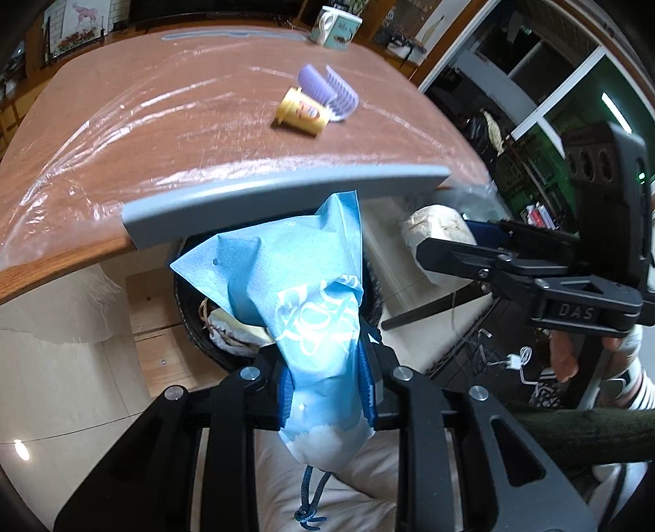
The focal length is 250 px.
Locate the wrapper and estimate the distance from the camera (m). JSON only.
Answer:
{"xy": [315, 319], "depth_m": 0.084}

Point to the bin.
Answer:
(196, 323)

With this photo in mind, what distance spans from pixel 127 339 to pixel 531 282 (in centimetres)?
90.6

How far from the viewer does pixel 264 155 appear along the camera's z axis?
6.50 inches

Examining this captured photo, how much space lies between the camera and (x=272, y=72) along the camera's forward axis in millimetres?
222

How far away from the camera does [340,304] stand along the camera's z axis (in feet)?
0.300

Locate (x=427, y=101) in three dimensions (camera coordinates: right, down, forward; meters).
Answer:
(0.197, -0.324, 0.379)

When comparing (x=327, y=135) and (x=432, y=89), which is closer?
(x=327, y=135)

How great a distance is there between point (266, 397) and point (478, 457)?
6.3cm

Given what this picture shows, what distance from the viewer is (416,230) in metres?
0.123

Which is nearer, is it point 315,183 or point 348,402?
point 348,402

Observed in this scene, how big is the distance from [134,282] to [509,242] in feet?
1.888

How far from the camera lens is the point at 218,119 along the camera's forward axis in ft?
0.536

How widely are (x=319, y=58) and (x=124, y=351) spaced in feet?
2.974

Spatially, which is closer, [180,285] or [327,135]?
[327,135]

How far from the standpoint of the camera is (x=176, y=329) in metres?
0.397

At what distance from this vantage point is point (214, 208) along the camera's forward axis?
0.134 m

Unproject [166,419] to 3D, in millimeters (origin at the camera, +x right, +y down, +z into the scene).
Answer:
(-43, 41, 49)

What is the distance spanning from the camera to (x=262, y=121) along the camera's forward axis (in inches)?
7.08
